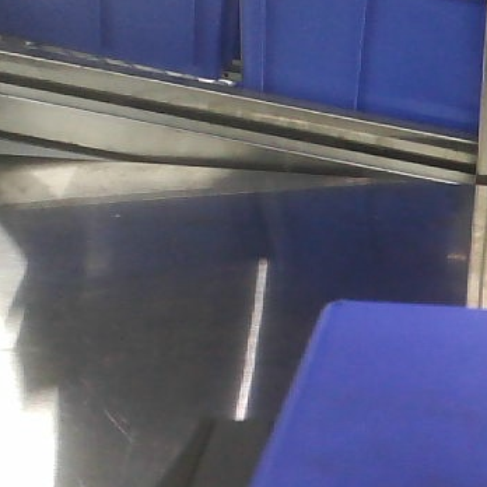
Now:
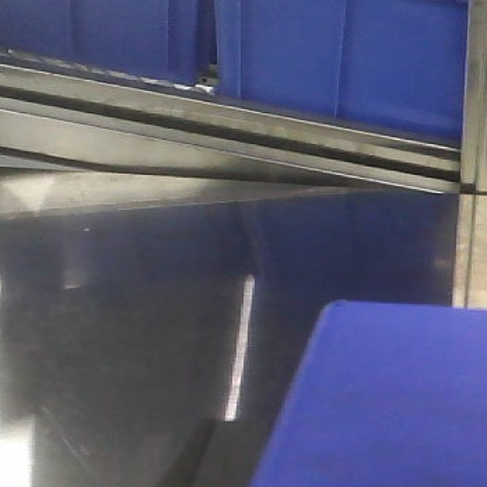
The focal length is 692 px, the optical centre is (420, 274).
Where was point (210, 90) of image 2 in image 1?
[233, 83]
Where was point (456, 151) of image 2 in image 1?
[473, 144]
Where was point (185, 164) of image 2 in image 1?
[210, 154]
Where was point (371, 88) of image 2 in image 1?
[390, 82]
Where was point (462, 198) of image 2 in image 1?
[478, 188]
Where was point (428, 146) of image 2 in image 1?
[446, 138]
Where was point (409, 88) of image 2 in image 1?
[427, 82]
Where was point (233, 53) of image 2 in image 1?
[255, 48]
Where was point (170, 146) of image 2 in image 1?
[194, 137]
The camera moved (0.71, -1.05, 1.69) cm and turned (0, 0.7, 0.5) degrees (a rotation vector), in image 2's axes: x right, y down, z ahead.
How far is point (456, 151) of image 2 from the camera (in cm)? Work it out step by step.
In image 1: (473, 144)
Lens distortion: small
With the camera's turn undone = (473, 144) rotated by (0, -0.7, -0.5) degrees = (463, 144)
Disparity in x = 463 - 456 = 7 px, too small to triangulate
Depth ≈ 68.5 cm
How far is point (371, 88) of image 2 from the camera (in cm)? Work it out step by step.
In image 1: (390, 82)
Lens distortion: small
With the camera's turn undone = (390, 82) rotated by (0, -0.7, -0.5) degrees = (380, 82)
Disparity in x = 380 - 371 = 9 px, too small to triangulate
Depth ≈ 69.9 cm
